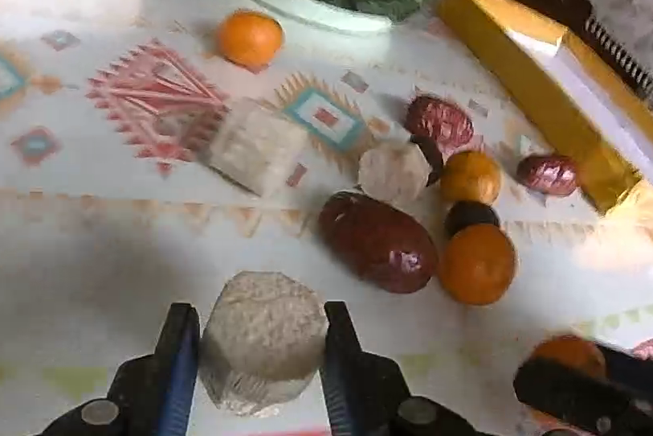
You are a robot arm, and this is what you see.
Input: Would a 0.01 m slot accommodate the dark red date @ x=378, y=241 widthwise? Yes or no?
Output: no
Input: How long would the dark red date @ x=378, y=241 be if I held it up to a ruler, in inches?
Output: 2.0 in
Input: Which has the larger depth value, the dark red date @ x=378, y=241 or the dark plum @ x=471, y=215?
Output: the dark plum
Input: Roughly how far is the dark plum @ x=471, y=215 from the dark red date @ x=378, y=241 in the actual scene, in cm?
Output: 6.5 cm
